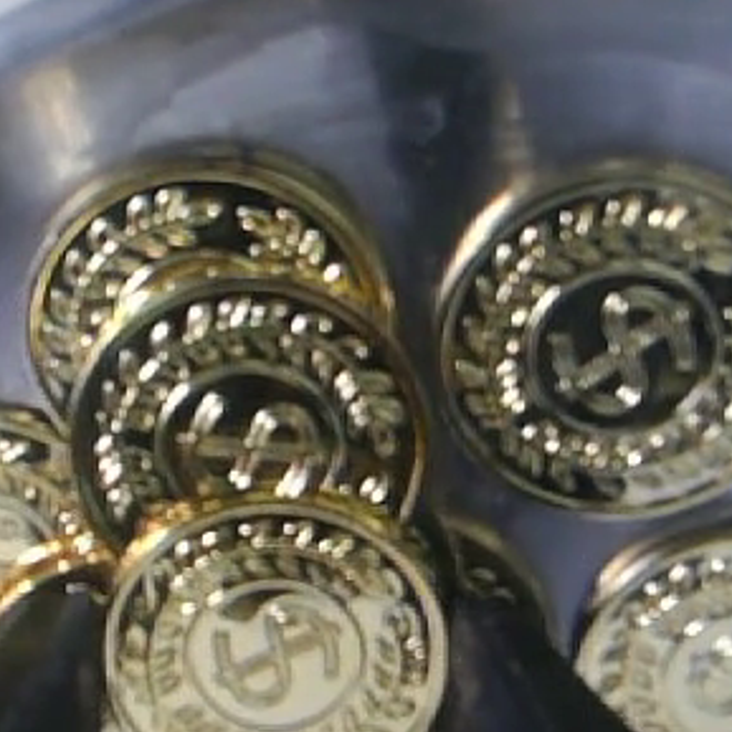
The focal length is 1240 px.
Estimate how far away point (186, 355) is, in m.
0.12
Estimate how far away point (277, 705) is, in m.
0.11
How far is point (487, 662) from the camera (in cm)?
10.2
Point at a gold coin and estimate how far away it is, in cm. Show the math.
Pixel: (629, 317)
Edge pixels: (629, 163), (629, 515)
Span in the image = 515 - 163 = 352 px
Physical span ≈ 3.4 cm
Depth = focal length · physical span / span in the image = 1240 · 3.4 / 352 = 12.0 cm
